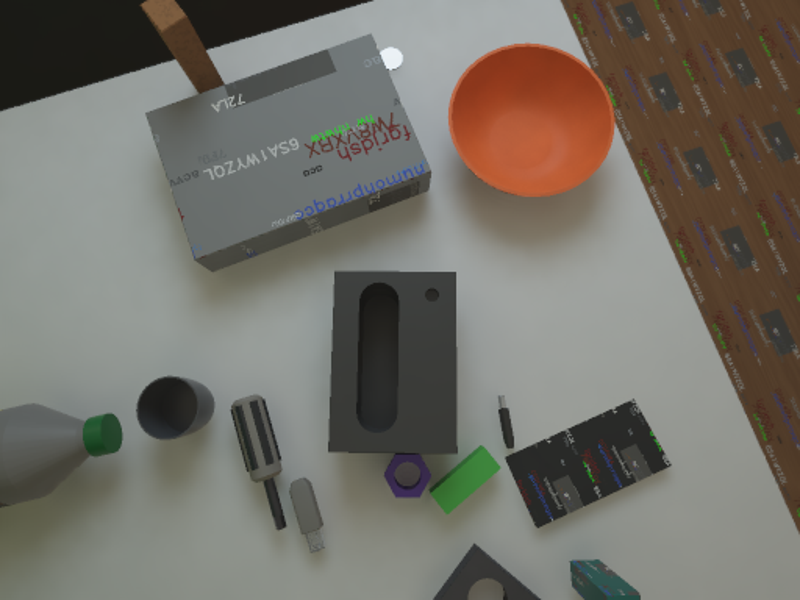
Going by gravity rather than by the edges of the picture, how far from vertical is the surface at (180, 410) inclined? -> Roughly 90°.
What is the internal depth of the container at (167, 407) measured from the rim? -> Roughly 36 millimetres.
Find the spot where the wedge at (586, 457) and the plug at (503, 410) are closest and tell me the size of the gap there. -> Roughly 5 millimetres.
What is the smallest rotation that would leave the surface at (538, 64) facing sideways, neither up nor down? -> Roughly 30°.
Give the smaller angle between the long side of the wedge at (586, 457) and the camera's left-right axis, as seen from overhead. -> Roughly 23°.
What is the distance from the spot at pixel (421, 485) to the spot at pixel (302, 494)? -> Roughly 92 millimetres.
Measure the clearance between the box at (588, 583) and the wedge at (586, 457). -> Roughly 34 millimetres.
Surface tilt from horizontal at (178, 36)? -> Roughly 90°.
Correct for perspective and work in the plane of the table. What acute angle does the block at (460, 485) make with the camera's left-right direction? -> Roughly 39°.
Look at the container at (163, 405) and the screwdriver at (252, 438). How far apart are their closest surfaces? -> Roughly 16 millimetres.
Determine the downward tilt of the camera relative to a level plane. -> Roughly 80°.
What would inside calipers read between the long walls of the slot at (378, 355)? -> Roughly 30 millimetres.
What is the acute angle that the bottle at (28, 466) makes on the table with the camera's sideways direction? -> Roughly 13°.
